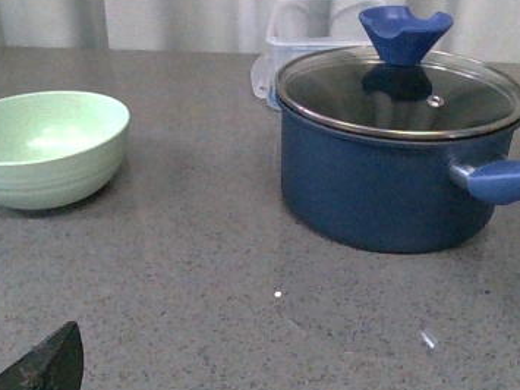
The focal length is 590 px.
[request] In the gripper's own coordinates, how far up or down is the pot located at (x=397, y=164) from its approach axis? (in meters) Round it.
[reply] down 0.08
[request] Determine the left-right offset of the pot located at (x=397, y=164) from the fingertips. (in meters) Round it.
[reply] right 0.07
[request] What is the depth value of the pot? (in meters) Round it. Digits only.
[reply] 0.35
